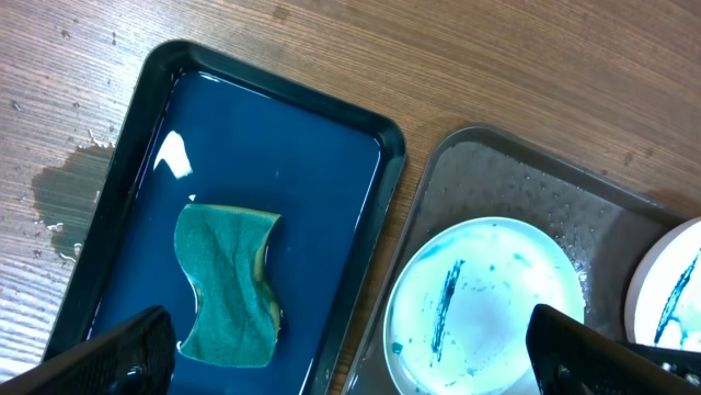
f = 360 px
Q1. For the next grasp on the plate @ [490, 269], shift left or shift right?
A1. Right

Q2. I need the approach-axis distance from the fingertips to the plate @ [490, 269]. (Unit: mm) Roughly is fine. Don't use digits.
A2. One hundred eighty-six millimetres

